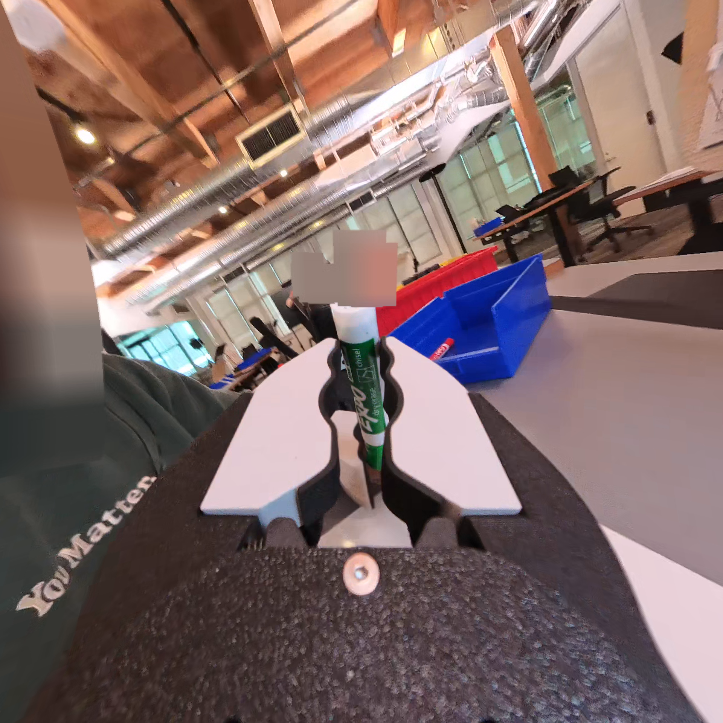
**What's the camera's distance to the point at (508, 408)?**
It's 34.7 centimeters away.

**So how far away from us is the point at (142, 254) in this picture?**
The camera is 375.3 centimeters from the point at (142, 254).

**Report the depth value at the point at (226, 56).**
Approximately 284.4 centimeters.

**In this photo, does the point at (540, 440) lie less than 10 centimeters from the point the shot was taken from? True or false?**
False

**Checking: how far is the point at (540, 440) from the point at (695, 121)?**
About 32.5 centimeters, straight-line.

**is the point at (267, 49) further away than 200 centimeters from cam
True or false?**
True

